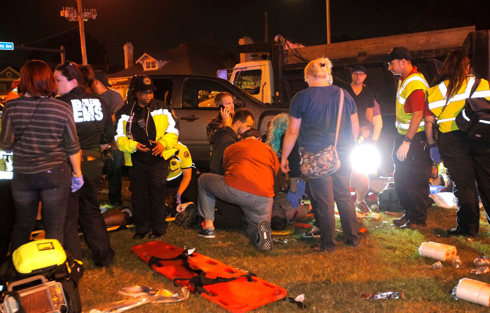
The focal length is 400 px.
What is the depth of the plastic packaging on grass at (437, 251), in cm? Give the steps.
Edge pixels: (418, 248), (455, 254)
Real size: about 35.6 cm
Size in the image = sqrt((455 - 418)^2 + (254 - 248)^2) = 37 px
Distance from the camera = focal length * real size / size in the image = 400 * 35.6 / 37 = 384.9 cm
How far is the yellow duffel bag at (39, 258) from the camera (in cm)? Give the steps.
Edge pixels: (13, 262), (63, 248)
Real size: about 36.5 cm
Size in the image = sqrt((63 - 13)^2 + (262 - 248)^2) = 52 px
Distance from the camera = focal length * real size / size in the image = 400 * 36.5 / 52 = 280.8 cm
